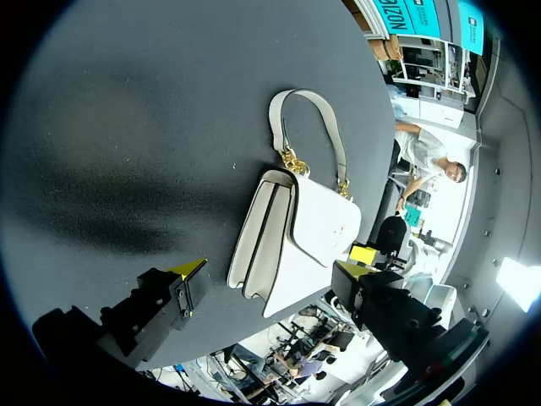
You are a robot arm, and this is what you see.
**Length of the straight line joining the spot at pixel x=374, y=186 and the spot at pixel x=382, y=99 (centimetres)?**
27.6 centimetres

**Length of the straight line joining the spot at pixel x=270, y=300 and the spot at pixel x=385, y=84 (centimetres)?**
64.8 centimetres

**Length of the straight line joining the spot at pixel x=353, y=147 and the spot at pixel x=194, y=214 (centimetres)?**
29.9 centimetres

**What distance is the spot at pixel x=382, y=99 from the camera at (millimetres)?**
390 millimetres

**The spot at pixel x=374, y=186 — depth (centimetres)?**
49.2 centimetres

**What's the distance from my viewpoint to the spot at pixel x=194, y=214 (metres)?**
0.136 metres

